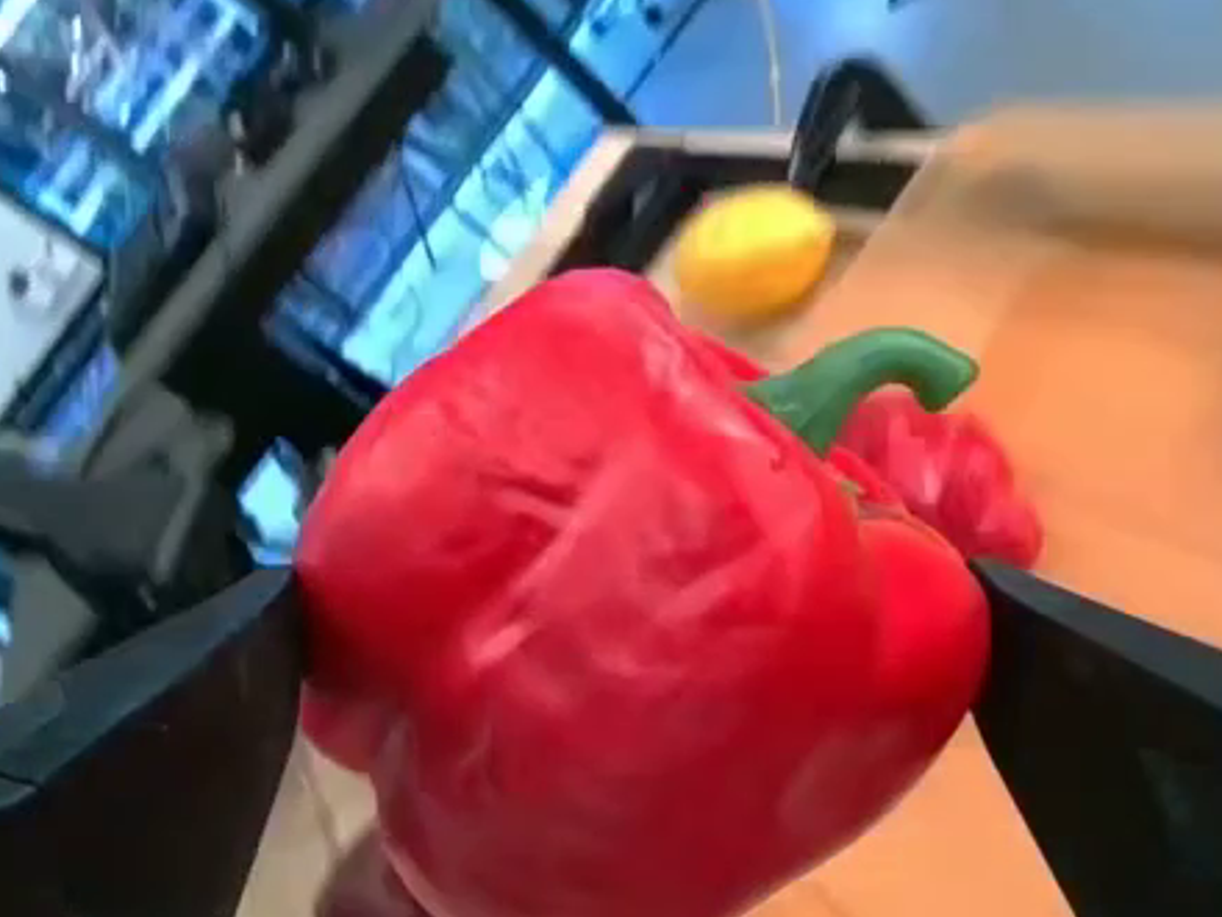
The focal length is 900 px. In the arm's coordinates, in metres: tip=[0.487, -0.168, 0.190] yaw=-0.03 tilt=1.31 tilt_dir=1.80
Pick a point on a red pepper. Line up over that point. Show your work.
Red pepper: pixel (629, 654)
Spot straight below the gripper: (654, 605)
Offset right in the picture ≈ 0.008 m (measured parallel to the ground, though from here the point appears left of the landing spot)
Offset up in the picture ≈ -0.019 m
Picture right, in the arm's axes = (cos(yaw), sin(yaw)) = (cos(-0.03), sin(-0.03)) = (1.000, -0.030)
Picture up, in the arm's axes = (-sin(yaw), cos(yaw)) = (0.030, 1.000)
Move = offset right · picture right + offset up · picture up = 0.008 · (1.000, -0.030) + (-0.019) · (0.030, 1.000) = (0.007, -0.019) m
New position = tip + move = (0.487, -0.168) + (0.007, -0.019) = (0.494, -0.187) m
Length of the move = √(0.007² + (-0.019)²) = 0.02025 m
Lined up before the move (within 0.02 m)? 0.02025 ≥ 0.02, so no
